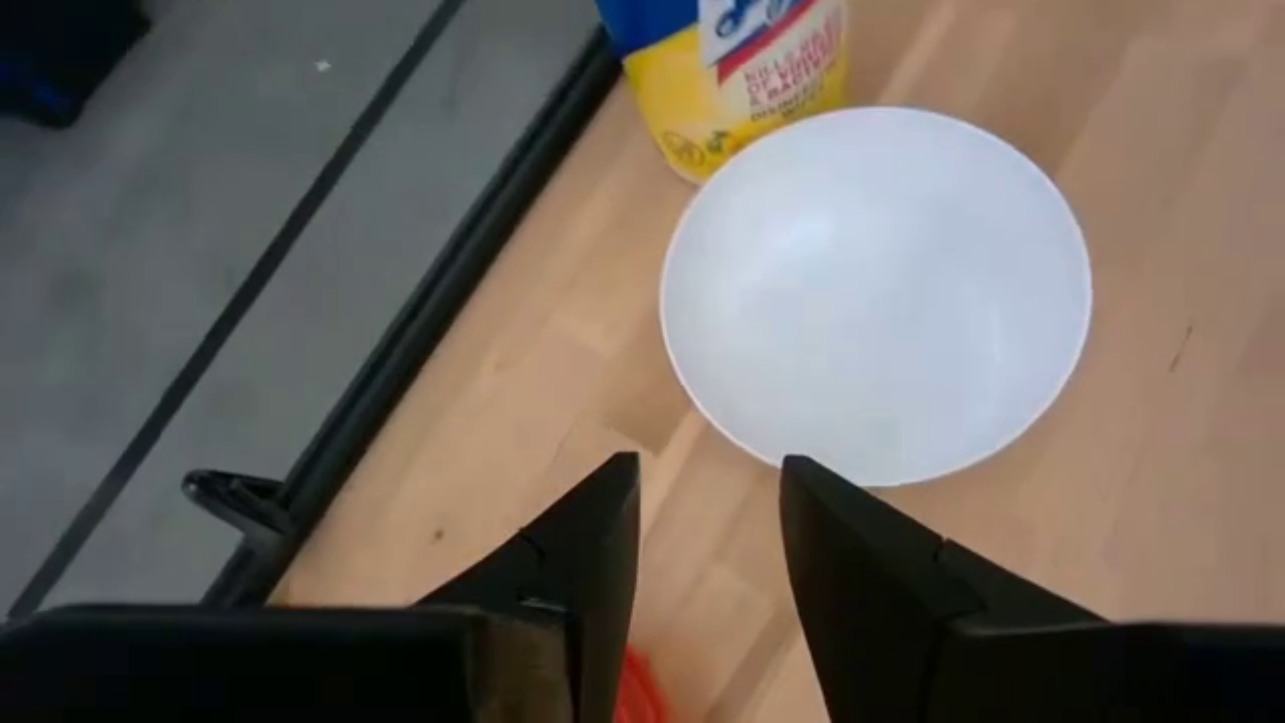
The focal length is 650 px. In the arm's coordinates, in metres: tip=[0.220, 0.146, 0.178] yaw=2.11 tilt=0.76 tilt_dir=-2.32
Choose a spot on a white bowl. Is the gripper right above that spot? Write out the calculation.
White bowl: at (876, 290)
Where the gripper would land: (785, 565)
Offset right in the image ≈ 0.050 m
Offset up in the image ≈ 0.115 m
Image right, in the arm's axes = (cos(yaw), sin(yaw)) = (cos(2.11), sin(2.11)) = (-0.513, 0.858)
Image up, in the arm's axes = (-sin(yaw), cos(yaw)) = (-0.858, -0.513)
Move = offset right · image right + offset up · image up = 0.050 · (-0.513, 0.858) + 0.115 · (-0.858, -0.513) = (-0.124, -0.016) m
New position = tip + move = (0.220, 0.146) + (-0.124, -0.016) = (0.096, 0.130) m
Length of the move = √((-0.124)² + (-0.016)²) = 0.125 m
Lined up (within 0.02 m)? 0.125 ≥ 0.02, so no
